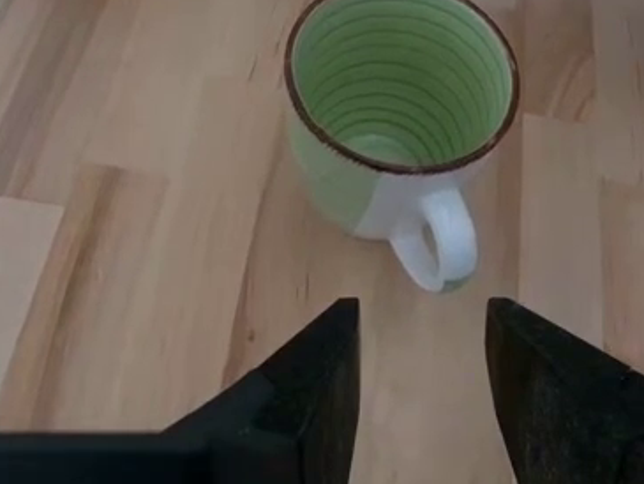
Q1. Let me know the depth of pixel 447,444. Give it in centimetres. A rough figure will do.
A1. 26 centimetres.

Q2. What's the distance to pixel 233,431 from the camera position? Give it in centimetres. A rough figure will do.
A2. 6 centimetres.

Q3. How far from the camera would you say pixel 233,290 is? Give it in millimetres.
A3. 284 millimetres.

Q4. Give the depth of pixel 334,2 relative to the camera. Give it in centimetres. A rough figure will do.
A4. 22 centimetres.

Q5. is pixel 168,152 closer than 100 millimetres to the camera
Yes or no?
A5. No.

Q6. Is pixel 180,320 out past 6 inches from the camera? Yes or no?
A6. Yes.

